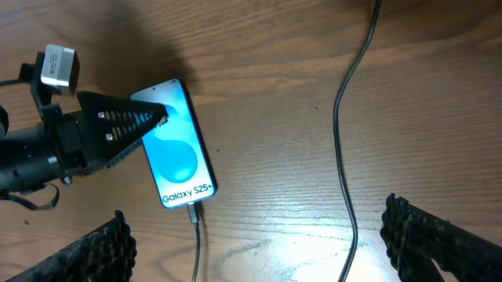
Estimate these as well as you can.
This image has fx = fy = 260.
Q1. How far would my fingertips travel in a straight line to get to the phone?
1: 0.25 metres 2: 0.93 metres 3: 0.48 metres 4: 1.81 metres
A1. 1

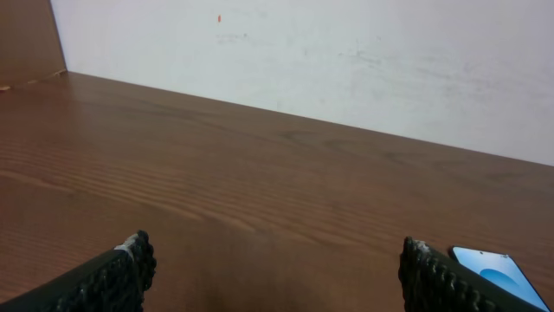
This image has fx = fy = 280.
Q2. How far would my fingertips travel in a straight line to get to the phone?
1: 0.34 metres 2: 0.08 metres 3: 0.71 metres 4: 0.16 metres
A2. 1

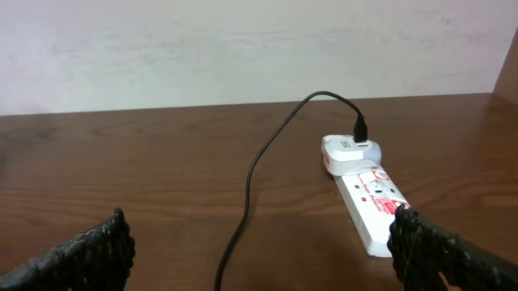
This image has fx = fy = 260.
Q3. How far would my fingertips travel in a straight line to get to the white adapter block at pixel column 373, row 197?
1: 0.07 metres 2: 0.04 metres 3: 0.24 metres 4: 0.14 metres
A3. 3

